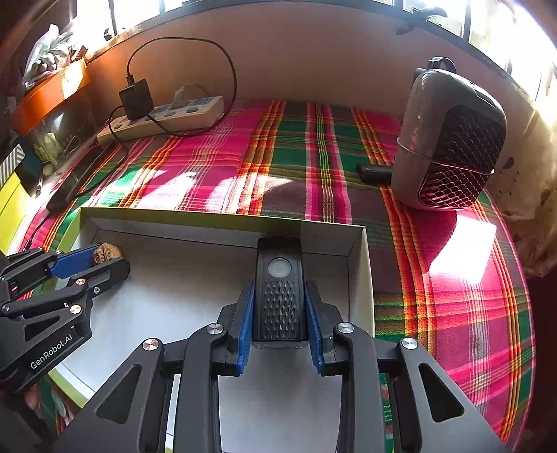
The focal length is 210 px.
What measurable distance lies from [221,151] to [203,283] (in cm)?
15.9

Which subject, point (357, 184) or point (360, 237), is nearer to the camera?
point (360, 237)

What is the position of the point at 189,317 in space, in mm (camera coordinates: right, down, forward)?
(-56, 54, 122)

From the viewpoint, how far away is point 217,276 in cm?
13.8

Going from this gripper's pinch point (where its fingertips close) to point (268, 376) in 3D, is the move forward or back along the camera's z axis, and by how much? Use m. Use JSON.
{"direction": "back", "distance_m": 0.026}

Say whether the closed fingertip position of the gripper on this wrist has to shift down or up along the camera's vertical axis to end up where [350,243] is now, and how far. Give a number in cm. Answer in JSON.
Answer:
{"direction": "up", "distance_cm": 3.0}

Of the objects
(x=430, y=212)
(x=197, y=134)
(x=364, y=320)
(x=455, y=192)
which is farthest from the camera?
(x=197, y=134)

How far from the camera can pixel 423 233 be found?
16.0 cm

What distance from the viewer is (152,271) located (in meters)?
0.139

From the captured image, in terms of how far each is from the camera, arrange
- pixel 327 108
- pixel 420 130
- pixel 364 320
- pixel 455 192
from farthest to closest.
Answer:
pixel 327 108 > pixel 455 192 > pixel 420 130 > pixel 364 320

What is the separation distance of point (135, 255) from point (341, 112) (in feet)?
1.142

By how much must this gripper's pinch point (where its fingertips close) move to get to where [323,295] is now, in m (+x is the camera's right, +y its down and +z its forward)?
(0.028, 0.003, 0.001)

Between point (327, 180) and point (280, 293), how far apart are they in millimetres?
129

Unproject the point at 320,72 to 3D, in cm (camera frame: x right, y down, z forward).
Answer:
(7.3, -26.8, 27.8)

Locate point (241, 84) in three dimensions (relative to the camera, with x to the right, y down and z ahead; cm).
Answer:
(-6.4, -26.8, 31.3)

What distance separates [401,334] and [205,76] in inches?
18.01

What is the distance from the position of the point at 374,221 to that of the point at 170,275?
0.166 metres

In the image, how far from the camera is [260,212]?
0.173 m

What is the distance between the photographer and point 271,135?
24.9cm

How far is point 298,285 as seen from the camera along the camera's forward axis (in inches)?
4.29

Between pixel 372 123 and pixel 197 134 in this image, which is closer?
pixel 197 134

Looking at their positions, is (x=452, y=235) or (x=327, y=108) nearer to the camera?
(x=452, y=235)

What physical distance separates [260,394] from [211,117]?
32.0 cm

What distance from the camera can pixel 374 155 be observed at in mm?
228

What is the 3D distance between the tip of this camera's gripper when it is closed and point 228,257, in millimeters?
43

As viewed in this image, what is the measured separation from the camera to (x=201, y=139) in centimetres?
24.8

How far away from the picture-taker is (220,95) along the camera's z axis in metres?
0.332
